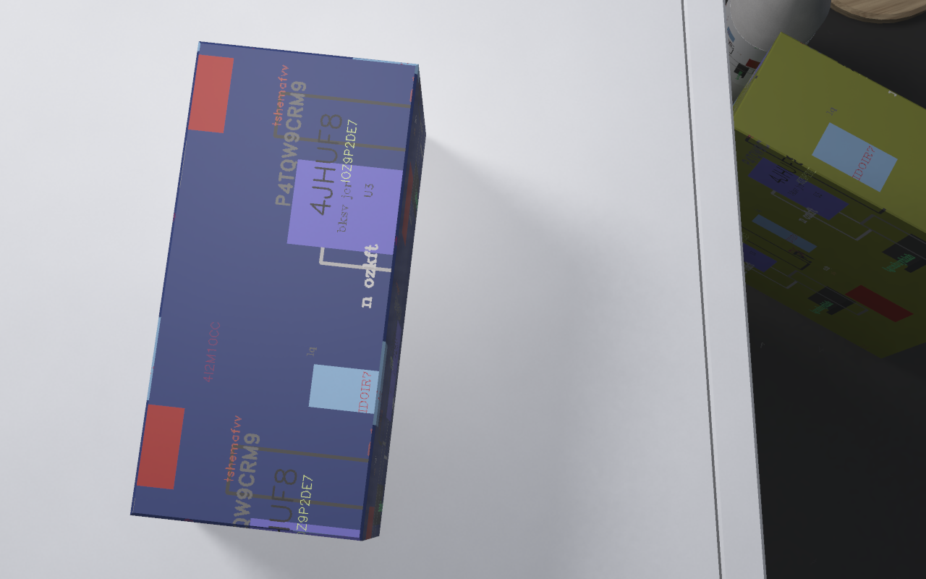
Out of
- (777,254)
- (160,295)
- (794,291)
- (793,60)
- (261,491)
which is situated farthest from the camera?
(794,291)

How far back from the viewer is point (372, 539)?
44.0cm

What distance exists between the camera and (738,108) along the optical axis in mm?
720

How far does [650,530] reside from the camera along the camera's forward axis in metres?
0.44

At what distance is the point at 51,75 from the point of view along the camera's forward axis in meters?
0.46

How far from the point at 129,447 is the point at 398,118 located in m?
0.14

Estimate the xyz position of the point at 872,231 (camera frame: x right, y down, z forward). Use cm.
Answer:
(22.1, -3.1, 75.0)

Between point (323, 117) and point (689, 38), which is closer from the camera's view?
point (323, 117)

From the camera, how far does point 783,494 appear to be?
97.0 cm

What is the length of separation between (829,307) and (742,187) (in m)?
0.17

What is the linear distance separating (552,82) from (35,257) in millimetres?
180

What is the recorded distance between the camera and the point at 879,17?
1.01m

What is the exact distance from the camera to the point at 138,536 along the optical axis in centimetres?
44.0

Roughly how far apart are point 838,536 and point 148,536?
643 millimetres

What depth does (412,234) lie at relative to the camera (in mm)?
444

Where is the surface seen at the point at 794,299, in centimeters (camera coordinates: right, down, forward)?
(22.9, 0.7, 96.1)

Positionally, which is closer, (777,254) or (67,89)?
(67,89)
